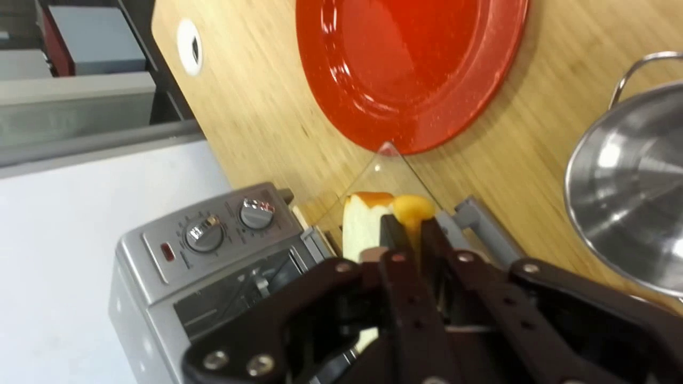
> As seen in the photo, which lies farther from the camera: the surface at [127, 94] or the surface at [462, 54]? Answer in a sentence.
I'd go with the surface at [127, 94].
> Out of the surface at [104, 327] and the surface at [563, 303], which is closer in? Answer in a sentence.
The surface at [563, 303] is closer to the camera.
> Estimate, in the real 3D scene, the distance from the surface at [545, 357] to the surface at [104, 327]. Measure in mm. Tell me briefly.
roughly 653 mm
> Could you check which is nearer to the camera, the surface at [495, 95] or the surface at [255, 344]? Tell me briefly.
The surface at [255, 344], I think.
